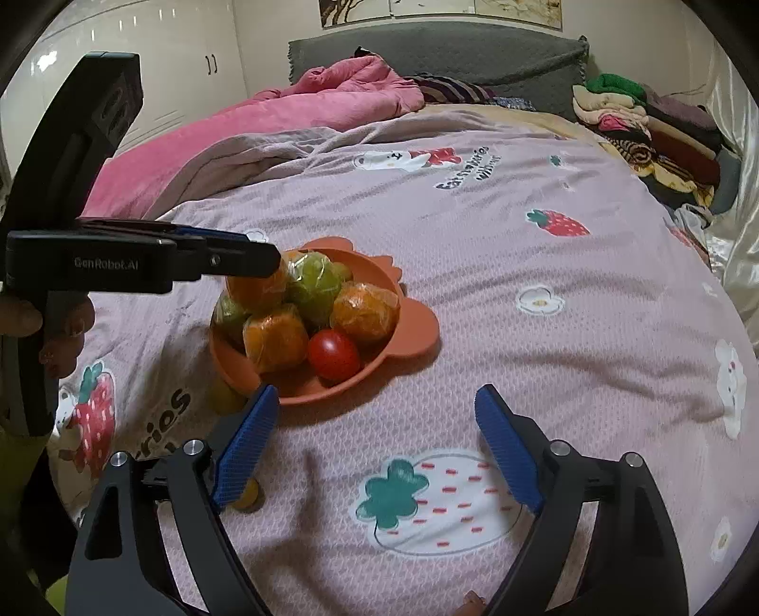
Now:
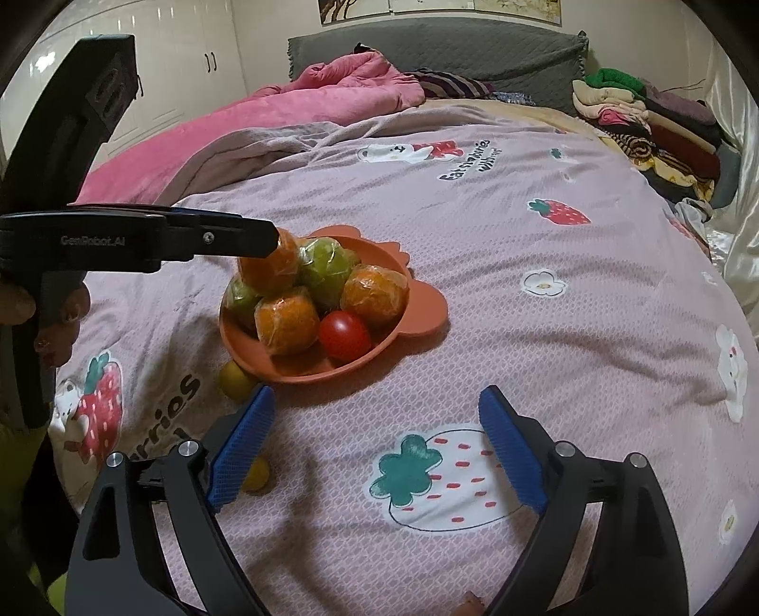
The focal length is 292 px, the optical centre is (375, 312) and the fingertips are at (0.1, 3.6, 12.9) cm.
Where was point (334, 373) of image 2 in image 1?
[321, 395]
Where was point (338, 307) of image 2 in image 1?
[328, 325]
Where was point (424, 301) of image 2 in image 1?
[415, 321]
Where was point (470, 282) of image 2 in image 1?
[464, 299]
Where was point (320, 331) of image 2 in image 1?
[308, 350]
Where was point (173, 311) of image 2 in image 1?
[166, 322]
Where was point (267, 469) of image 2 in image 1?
[255, 488]
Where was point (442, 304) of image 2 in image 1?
[433, 323]
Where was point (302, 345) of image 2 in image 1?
[291, 363]
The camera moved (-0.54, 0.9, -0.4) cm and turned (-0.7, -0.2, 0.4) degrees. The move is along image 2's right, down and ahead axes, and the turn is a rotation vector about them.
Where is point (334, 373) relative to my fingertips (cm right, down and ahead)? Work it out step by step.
In image 1: (321, 395)
Lens distortion: too large to triangulate
Depth ≈ 14.1 cm
Right of the camera = (x - centre x) · depth / focal length = (334 - 375) · 14.1 / 292 = -2.0 cm
Down from the camera = (y - centre y) · depth / focal length = (373 - 312) · 14.1 / 292 = 2.9 cm
From the fingertips = (right, down, depth) - fingertips = (-2.0, 2.9, 14.1) - (0.1, 3.6, 12.9) = (-2.1, -0.7, 1.2) cm
Would the fingertips close on that exact spot? maybe
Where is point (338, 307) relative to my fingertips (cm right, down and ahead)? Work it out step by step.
In image 1: (328, 325)
Lens distortion: small
With the camera's turn undone = (328, 325) rotated by (0.7, 0.2, -0.4) degrees = (329, 322)
Shift in y = 322 - 307 = 15 px
Pixels from centre = 322 - 312 = 10 px
Depth = (focal length · move down - pixels from centre · move ahead) / shift = (292 · 0.9 - 10 · (-0.4)) / 15 = (262.8 - (-4)) / 15 = 266.8 / 15 = 17.8 cm
Right of the camera = (x - centre x) · depth / focal length = (338 - 375) · 17.8 / 292 = -2.3 cm
Down from the camera = (y - centre y) · depth / focal length = (307 - 312) · 17.8 / 292 = -0.3 cm
From the fingertips = (right, down, depth) - fingertips = (-2.3, -0.3, 17.8) - (0.1, 3.6, 12.9) = (-2.4, -3.9, 4.9) cm
Would the fingertips close on that exact spot? no
